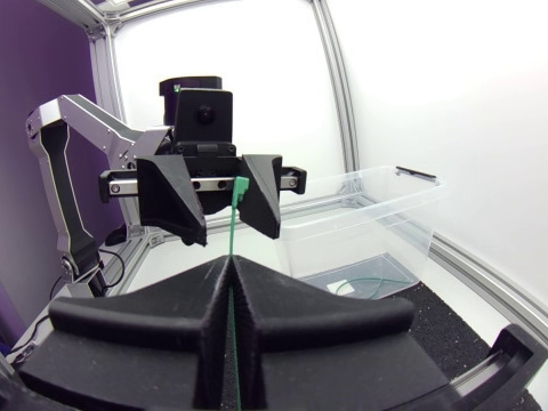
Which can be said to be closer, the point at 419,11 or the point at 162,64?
the point at 419,11

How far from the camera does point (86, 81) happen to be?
1297 mm

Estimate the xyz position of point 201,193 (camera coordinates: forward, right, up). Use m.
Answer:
(0.190, -0.054, 0.009)

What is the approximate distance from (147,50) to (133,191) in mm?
740

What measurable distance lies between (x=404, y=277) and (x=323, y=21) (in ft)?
2.564

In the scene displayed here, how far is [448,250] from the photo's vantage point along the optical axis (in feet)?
1.413

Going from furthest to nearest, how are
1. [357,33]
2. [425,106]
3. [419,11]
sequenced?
1. [357,33]
2. [425,106]
3. [419,11]

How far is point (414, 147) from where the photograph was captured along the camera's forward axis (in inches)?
21.09

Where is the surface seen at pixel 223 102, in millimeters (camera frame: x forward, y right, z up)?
(190, -38, 81)

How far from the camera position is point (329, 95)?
2.603 ft

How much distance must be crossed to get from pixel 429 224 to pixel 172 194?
37.0 cm

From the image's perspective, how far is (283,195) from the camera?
865mm

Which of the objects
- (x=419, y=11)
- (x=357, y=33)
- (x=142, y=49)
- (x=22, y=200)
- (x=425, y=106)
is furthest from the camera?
(x=22, y=200)

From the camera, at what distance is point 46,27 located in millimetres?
808

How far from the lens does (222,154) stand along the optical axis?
0.643 ft

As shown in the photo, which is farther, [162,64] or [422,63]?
[162,64]

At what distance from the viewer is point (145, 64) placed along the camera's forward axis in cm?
66.0

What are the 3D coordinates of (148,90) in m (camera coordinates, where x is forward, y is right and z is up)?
(0.688, -0.383, 0.362)

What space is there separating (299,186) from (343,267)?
0.173 meters

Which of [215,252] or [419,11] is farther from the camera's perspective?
[215,252]

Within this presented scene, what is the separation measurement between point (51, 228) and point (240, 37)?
1460 mm

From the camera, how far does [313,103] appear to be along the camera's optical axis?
792 mm

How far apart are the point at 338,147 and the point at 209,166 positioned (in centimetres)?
73.1
